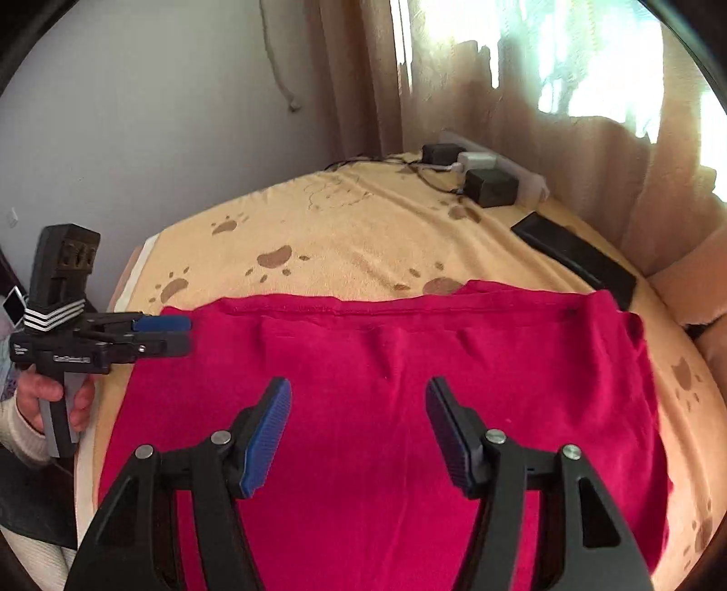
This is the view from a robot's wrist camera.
The camera depth at the spot at (382, 342) is 201 mm.
In this image, the depth of the spot at (570, 459) is roughly 56 mm.
Measured from the camera, the spot at (579, 227) is 279 mm away.
